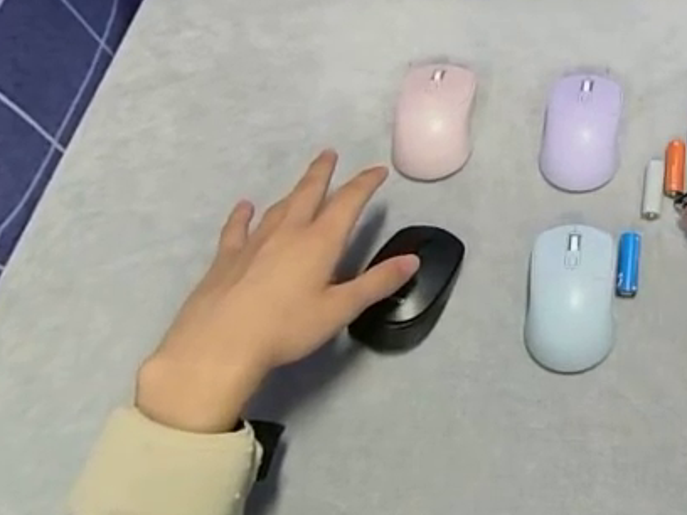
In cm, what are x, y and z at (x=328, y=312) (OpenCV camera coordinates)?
(-0.6, 3.3, 47.9)

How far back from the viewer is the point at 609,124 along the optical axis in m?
0.574

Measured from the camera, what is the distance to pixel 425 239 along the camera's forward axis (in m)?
0.574

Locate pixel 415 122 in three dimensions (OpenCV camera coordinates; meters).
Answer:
(0.049, -0.111, 0.615)

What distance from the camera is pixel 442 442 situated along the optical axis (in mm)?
532

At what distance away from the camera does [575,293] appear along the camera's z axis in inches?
20.56

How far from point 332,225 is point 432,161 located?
144mm

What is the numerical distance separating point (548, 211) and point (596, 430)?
6.78 inches

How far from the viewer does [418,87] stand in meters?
0.623

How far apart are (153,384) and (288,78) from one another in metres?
0.327

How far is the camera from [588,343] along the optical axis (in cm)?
51.7

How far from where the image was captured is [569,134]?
57.3cm

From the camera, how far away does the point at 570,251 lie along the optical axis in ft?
1.744

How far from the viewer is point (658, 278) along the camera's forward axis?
52.9 cm

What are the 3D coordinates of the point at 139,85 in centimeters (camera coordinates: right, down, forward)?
(-16.0, -15.7, 72.4)
